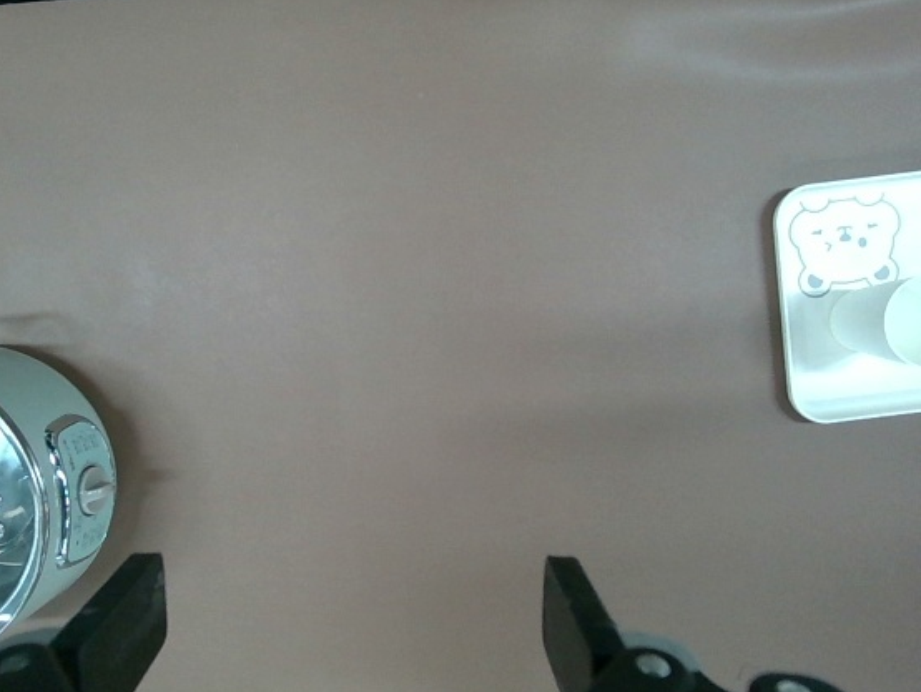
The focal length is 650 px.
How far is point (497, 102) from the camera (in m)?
0.59
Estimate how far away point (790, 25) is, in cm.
58.8
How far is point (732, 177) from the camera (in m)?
0.59
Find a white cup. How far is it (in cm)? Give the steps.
Position in the image: (875, 321)
Opposite edges: (875, 286), (875, 355)
Apparent size = 355 - 286 = 69 px
Physical size: about 5.8 cm
Depth = focal length * physical size / apparent size = 650 * 5.8 / 69 = 54.6 cm
